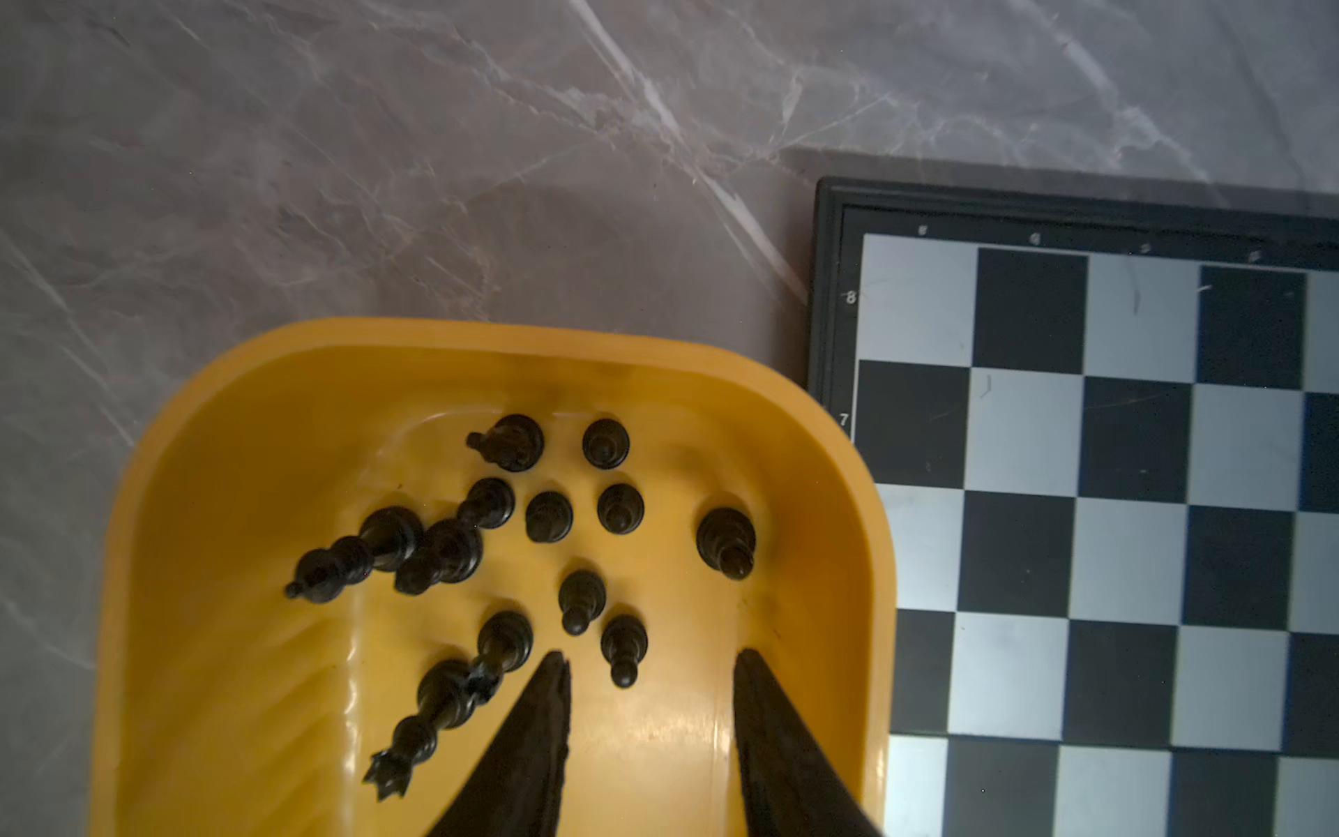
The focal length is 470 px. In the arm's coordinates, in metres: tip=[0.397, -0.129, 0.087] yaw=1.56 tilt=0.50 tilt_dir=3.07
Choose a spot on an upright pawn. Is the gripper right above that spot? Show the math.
Upright pawn: pixel (623, 649)
Spot straight below the gripper: (643, 577)
Error right in the image: about -0.007 m
Error up in the image: about -0.018 m
Image right, in the arm's axes = (cos(yaw), sin(yaw)) = (cos(1.56), sin(1.56)) = (0.011, 1.000)
Image up, in the arm's axes = (-sin(yaw), cos(yaw)) = (-1.000, 0.011)
Move = error right * image right + error up * image up = -0.007 * (0.011, 1.000) + (-0.018) * (-1.000, 0.011) = (0.018, -0.007) m
Goal = tip + move = (0.397, -0.129) + (0.018, -0.007) = (0.415, -0.136) m
Distance to move = sqrt(0.018^2 + (-0.007)^2) = 0.019 m
Lined up (within 0.02 m)? 0.019 < 0.02, so yes
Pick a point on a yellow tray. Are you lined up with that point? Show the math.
Yellow tray: pixel (217, 448)
Spot straight below the gripper: (643, 577)
Error right in the image: about -0.096 m
Error up in the image: about 0.044 m
Image right, in the arm's axes = (cos(yaw), sin(yaw)) = (cos(1.56), sin(1.56)) = (0.011, 1.000)
Image up, in the arm's axes = (-sin(yaw), cos(yaw)) = (-1.000, 0.011)
Move = error right * image right + error up * image up = -0.096 * (0.011, 1.000) + 0.044 * (-1.000, 0.011) = (-0.045, -0.096) m
Goal = tip + move = (0.397, -0.129) + (-0.045, -0.096) = (0.352, -0.225) m
Distance to move = sqrt((-0.045)^2 + (-0.096)^2) = 0.106 m
Lined up (within 0.02 m)? 0.106 >= 0.02, so no
